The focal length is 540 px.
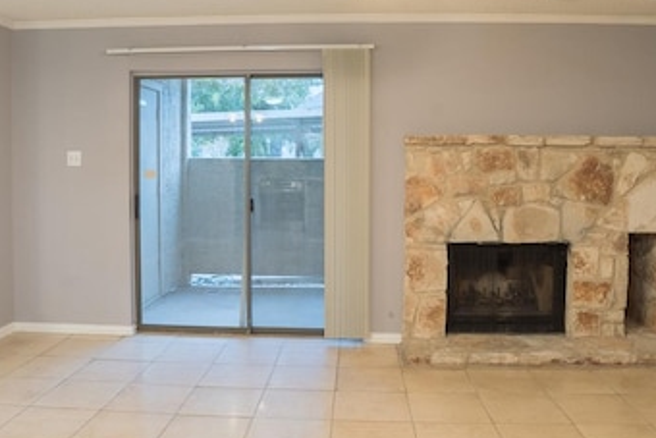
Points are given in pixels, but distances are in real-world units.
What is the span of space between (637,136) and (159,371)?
378cm

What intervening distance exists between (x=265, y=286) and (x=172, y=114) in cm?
156

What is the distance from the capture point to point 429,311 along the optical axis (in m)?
3.99

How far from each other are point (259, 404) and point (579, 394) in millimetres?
1904

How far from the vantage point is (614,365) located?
12.4ft

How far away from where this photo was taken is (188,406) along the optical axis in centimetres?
320

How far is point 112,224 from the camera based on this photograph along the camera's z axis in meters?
4.26

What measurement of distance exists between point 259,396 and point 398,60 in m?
2.51

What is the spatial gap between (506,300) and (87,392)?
298 cm

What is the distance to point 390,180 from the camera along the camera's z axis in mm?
4083

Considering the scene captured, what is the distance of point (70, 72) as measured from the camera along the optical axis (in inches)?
163

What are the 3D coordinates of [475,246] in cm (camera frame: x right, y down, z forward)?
(111, 19, 416)

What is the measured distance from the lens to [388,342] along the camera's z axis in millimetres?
4217

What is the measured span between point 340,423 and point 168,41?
296cm

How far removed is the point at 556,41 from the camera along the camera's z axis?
3.97 metres

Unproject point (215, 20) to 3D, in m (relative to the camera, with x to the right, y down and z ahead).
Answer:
(-0.86, -1.52, 3.99)

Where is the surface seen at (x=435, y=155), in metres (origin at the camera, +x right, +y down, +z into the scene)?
(0.76, -0.47, 3.87)

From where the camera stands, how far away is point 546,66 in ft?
13.1
